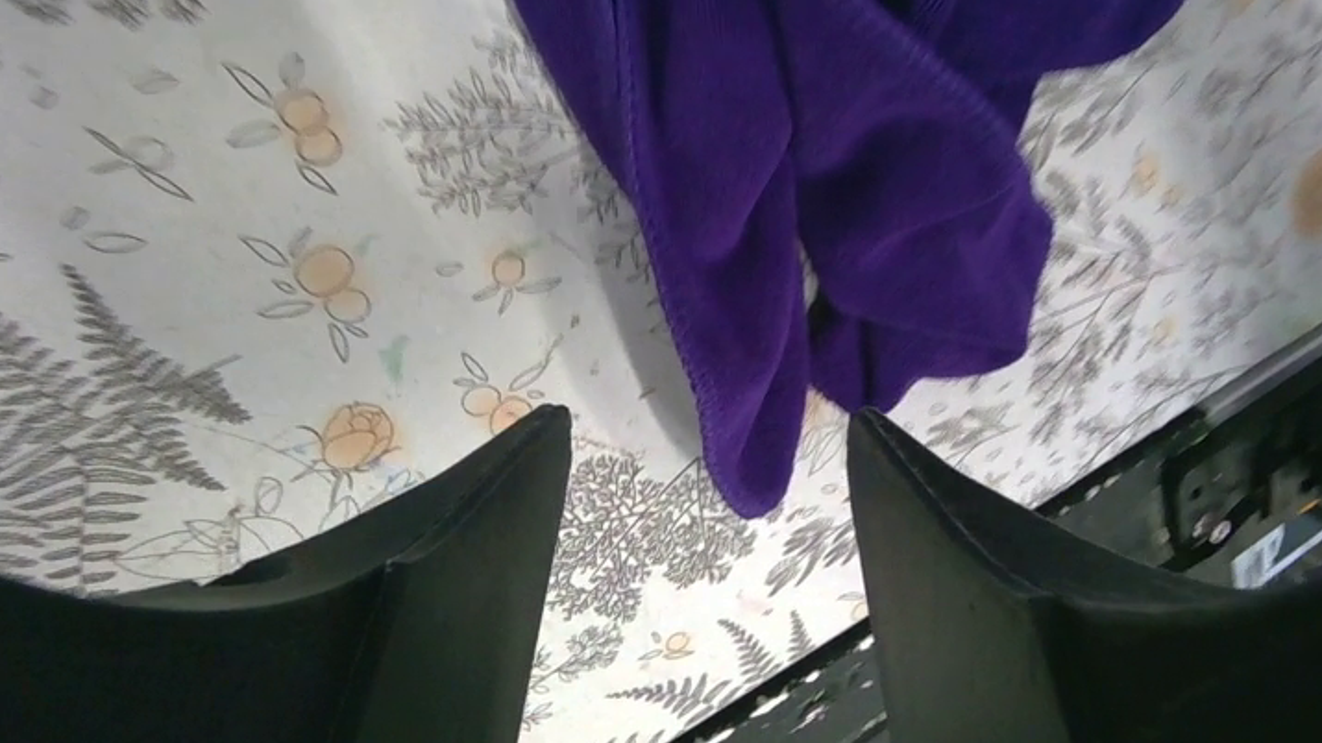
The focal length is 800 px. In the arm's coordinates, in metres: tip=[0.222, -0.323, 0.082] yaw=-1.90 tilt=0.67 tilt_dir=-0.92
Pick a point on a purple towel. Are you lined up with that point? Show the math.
Purple towel: pixel (801, 23)
Where the gripper would land if lowered vertically: (595, 304)
Error right in the picture ~ 0.031 m
Error up in the picture ~ 0.072 m
Picture right, in the arm's axes = (cos(yaw), sin(yaw)) = (cos(-1.90), sin(-1.90)) = (-0.323, -0.946)
Picture up, in the arm's axes = (-sin(yaw), cos(yaw)) = (0.946, -0.323)
Move = error right * picture right + error up * picture up = 0.031 * (-0.323, -0.946) + 0.072 * (0.946, -0.323) = (0.058, -0.053) m
Target = tip + move = (0.222, -0.323) + (0.058, -0.053) = (0.280, -0.376) m
Length of the move = sqrt(0.058**2 + (-0.053)**2) = 0.079 m
Lined up (within 0.02 m)? 0.079 >= 0.02, so no
